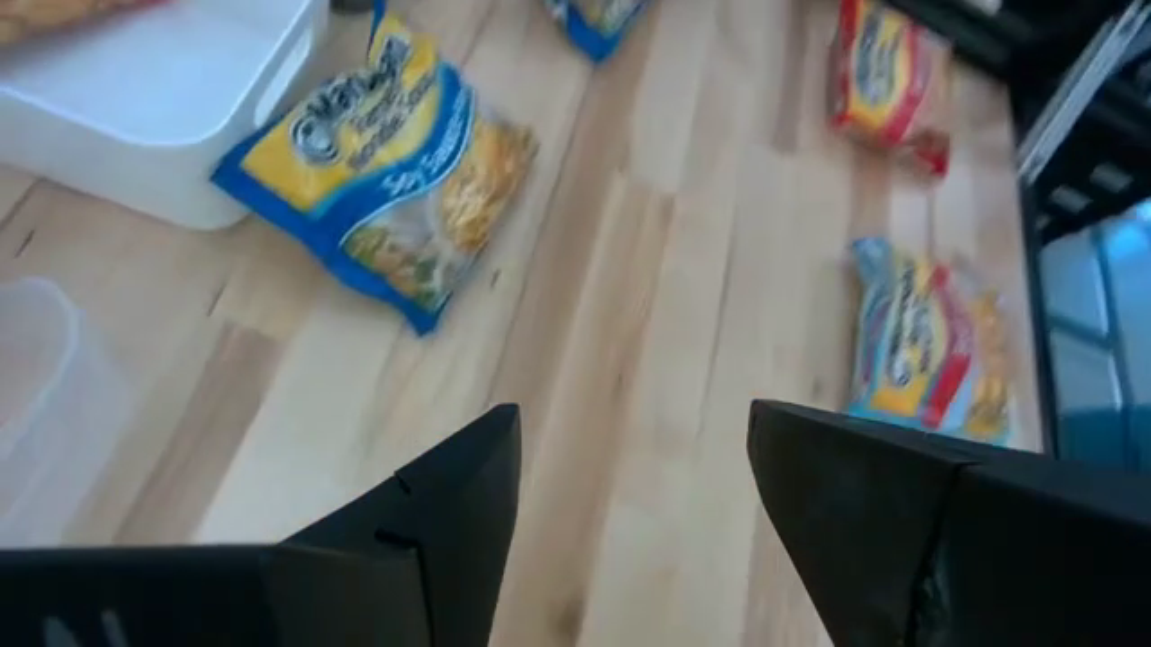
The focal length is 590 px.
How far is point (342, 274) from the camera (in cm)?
27.1
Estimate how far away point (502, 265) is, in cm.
33.0
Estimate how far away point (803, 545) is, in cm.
8.7
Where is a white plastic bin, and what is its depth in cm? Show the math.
Position in the image: (65, 396)
Opposite edges: (65, 297), (65, 529)
Span in the image = 529 - 297 = 232 px
Real span: about 9.8 cm
Depth = focal length * real span / span in the image = 590 * 9.8 / 232 = 24.9 cm
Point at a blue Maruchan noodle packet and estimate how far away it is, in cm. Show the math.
Position in the image: (385, 171)
Opposite edges: (308, 99), (488, 239)
Span in the image = sqrt((488 - 308)^2 + (239 - 99)^2) = 228 px
Real span: about 10.2 cm
Depth = focal length * real span / span in the image = 590 * 10.2 / 228 = 26.4 cm
